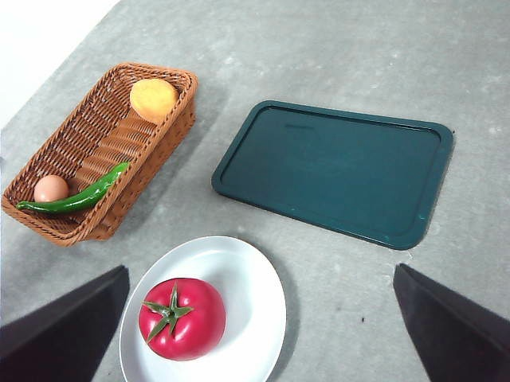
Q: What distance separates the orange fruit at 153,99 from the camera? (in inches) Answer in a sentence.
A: The image puts the orange fruit at 153,99 at a depth of 20 inches.
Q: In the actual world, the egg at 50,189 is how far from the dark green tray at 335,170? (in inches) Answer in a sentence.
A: The vector from the egg at 50,189 to the dark green tray at 335,170 has a length of 15 inches.
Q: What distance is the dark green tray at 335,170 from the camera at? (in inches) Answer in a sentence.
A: The range from the camera to the dark green tray at 335,170 is 17 inches.
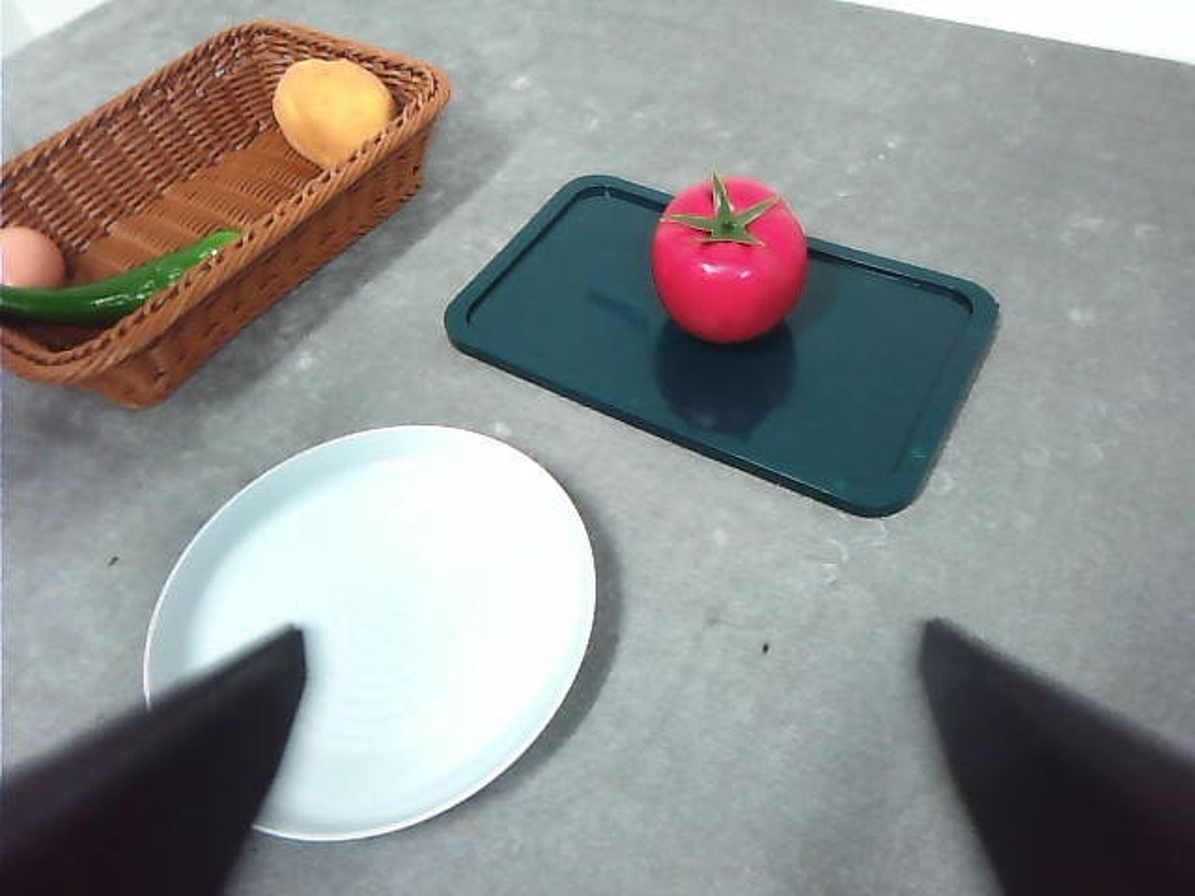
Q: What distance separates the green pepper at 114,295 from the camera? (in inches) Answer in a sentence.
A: The image puts the green pepper at 114,295 at a depth of 18 inches.
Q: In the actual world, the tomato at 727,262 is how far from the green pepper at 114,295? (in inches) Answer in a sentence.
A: The vector from the tomato at 727,262 to the green pepper at 114,295 has a length of 13 inches.
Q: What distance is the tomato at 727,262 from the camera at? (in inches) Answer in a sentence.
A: The range from the camera to the tomato at 727,262 is 16 inches.
